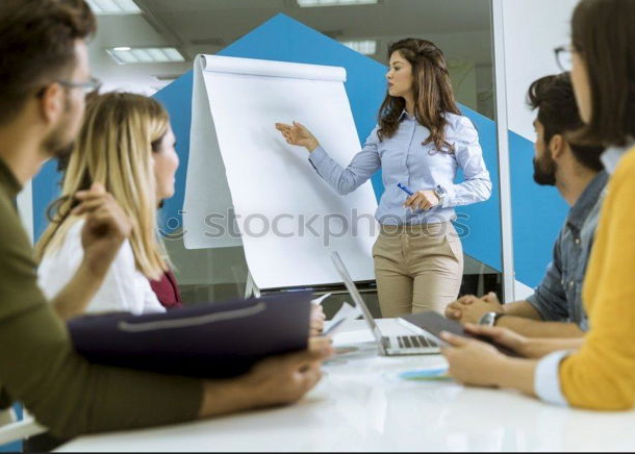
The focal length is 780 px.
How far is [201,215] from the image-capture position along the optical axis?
3.89 metres

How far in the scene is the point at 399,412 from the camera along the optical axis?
1.16 meters

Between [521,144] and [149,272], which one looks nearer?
[149,272]

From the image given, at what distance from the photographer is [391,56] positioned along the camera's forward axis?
3.88 m

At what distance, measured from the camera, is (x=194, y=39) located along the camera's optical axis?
4.55m

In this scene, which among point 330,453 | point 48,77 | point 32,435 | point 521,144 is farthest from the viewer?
point 521,144

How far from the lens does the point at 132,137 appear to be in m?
1.98

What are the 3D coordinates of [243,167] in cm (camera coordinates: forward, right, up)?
(377, -36, 29)

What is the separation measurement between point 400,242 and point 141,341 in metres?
2.74

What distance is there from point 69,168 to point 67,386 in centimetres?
102

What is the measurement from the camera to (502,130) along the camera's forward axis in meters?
4.40

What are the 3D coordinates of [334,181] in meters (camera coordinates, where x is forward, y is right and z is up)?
(3.93, 0.09, 0.23)

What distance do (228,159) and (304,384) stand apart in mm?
2636

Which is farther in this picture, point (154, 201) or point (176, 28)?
point (176, 28)

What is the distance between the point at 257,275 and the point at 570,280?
6.39ft

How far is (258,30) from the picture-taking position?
178 inches

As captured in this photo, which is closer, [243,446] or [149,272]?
[243,446]

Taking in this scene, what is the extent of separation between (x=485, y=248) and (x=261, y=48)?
172 centimetres

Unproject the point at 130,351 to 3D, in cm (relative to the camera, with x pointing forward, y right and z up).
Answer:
(101, -24, -16)

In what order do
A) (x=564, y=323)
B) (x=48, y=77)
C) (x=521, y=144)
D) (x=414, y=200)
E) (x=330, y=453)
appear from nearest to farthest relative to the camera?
(x=330, y=453), (x=48, y=77), (x=564, y=323), (x=414, y=200), (x=521, y=144)

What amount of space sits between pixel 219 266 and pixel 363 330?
2.42 m

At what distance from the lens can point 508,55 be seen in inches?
174

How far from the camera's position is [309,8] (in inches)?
178
